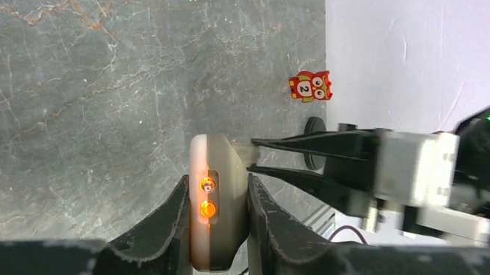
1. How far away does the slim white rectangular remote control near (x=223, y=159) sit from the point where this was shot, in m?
The camera is separated from the slim white rectangular remote control near (x=223, y=159) by 0.112 m.
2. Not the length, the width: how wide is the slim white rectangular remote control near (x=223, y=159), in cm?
The physical width of the slim white rectangular remote control near (x=223, y=159) comes out to 2.0 cm.
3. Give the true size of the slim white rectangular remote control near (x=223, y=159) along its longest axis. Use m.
In real life, the slim white rectangular remote control near (x=223, y=159) is about 0.047 m long.
